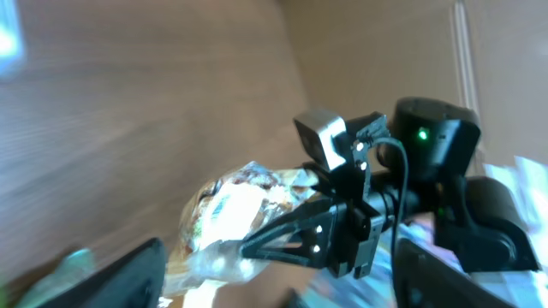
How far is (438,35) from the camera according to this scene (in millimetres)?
712

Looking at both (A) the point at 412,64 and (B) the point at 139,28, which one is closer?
(B) the point at 139,28

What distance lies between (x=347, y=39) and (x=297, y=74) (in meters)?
0.180

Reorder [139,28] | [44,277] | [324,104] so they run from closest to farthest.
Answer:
1. [44,277]
2. [139,28]
3. [324,104]

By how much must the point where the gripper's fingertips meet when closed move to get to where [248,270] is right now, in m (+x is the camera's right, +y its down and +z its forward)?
(-0.018, 0.052, 0.110)

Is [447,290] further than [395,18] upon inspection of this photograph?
No

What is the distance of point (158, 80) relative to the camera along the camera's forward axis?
0.457m

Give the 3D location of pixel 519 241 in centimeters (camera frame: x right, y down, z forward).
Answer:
(19.7, 7.0, 22.2)

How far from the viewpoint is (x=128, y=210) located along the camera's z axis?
0.389 m

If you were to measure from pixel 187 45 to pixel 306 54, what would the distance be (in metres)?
0.471

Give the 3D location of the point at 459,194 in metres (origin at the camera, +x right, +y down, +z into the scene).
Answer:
(0.157, 0.034, 0.234)

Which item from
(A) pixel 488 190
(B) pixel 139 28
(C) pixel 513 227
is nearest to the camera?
(C) pixel 513 227

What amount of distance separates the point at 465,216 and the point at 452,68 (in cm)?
64.2

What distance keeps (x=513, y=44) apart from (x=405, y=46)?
0.236 m

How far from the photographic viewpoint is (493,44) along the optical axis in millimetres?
671

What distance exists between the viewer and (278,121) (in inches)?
29.83

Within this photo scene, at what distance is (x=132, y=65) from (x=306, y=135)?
0.340 m

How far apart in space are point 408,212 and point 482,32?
0.669 meters

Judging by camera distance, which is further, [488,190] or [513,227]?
[488,190]

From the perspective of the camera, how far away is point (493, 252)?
225 mm

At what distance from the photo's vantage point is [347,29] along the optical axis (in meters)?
0.808

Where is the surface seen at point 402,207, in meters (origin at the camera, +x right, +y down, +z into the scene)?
(0.115, 0.047, 0.249)

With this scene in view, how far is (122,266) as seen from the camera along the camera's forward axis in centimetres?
7.0

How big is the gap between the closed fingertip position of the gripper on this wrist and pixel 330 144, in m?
0.122

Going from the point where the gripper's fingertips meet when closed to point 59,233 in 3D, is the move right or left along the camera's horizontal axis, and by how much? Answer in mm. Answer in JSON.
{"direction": "left", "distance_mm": 248}

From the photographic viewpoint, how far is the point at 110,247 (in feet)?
1.186

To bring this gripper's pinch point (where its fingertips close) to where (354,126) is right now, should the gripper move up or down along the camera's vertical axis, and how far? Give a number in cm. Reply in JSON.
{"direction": "up", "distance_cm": 5.5}
